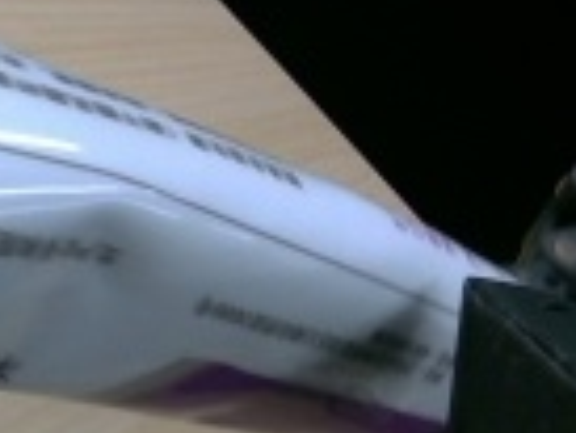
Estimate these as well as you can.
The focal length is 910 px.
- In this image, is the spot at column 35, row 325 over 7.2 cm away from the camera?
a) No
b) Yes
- b) Yes
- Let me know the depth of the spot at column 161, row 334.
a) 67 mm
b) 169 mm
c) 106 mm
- c) 106 mm
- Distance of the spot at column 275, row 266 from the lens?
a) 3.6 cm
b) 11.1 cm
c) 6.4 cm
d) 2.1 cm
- b) 11.1 cm
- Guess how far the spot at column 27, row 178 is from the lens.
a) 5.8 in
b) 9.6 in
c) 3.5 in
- c) 3.5 in
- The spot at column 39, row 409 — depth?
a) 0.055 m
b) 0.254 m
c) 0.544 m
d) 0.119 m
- b) 0.254 m
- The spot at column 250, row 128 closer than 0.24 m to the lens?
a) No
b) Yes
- a) No
